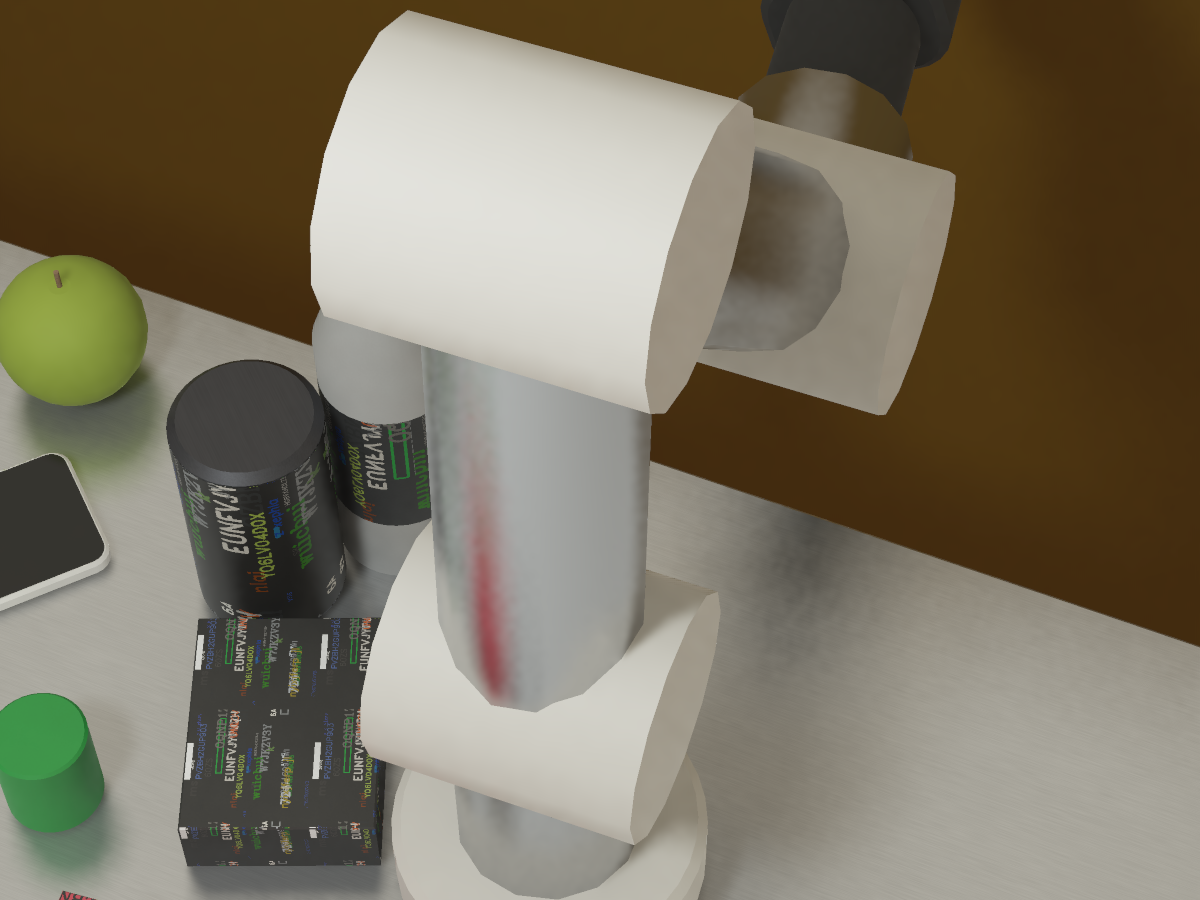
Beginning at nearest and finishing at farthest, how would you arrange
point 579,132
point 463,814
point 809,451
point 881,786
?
point 579,132 → point 463,814 → point 881,786 → point 809,451

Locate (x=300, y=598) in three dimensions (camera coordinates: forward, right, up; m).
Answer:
(1.225, -0.131, -0.065)

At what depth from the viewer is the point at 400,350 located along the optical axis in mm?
1143

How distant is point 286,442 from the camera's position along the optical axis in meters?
1.16

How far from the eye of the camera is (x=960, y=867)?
3.858ft

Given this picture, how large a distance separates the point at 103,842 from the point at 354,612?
6.01 inches

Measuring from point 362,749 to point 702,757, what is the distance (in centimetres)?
14.8

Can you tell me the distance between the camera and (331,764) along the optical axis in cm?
116.9

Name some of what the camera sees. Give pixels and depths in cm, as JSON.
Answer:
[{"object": "cylinder", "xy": [48, 763], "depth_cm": 115.3}]

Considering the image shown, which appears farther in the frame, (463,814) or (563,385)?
(463,814)

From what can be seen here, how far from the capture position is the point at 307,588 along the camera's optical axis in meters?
1.22

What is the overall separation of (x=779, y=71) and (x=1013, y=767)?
0.32 m

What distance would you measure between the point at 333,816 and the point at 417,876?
0.05 m

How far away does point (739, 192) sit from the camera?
0.88 metres

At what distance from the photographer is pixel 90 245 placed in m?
1.97

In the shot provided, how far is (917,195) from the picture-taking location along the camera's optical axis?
1053mm

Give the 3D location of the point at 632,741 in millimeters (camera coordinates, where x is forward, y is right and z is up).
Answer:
(1004, 12, -105)

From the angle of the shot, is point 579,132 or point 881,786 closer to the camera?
point 579,132
